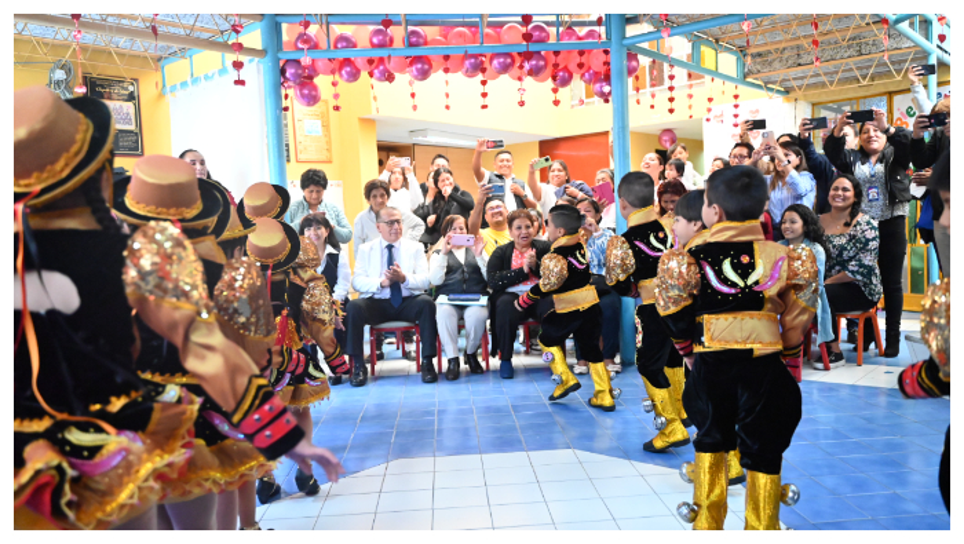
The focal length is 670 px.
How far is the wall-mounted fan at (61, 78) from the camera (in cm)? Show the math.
Endpoints: (62, 58), (62, 98)
Physical span ≈ 33.6 cm
Span in pixels = 98 - 58 = 40 px
Distance from the camera = focal length · physical span / span in pixels = 670 · 33.6 / 40 = 562.8 cm
